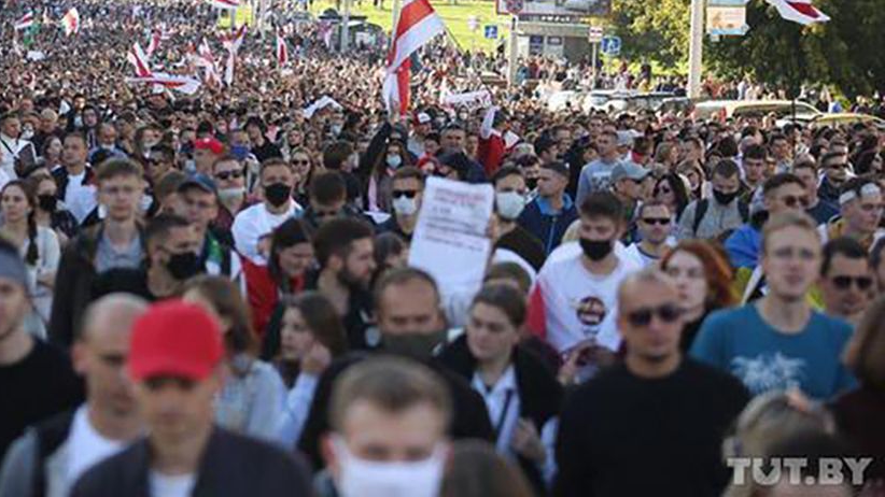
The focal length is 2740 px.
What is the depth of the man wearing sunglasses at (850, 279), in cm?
955.5
